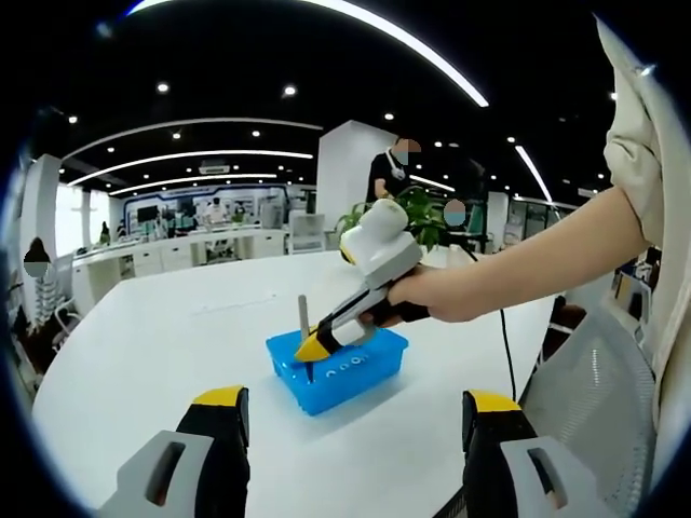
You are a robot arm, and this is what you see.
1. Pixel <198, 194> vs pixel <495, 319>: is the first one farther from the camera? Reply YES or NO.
YES
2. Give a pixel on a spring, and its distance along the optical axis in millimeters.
No spring in view, so I can't say.
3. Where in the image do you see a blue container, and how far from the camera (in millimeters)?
<362, 380>, 267 millimeters
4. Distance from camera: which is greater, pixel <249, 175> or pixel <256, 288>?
Pixel <249, 175> is deeper.
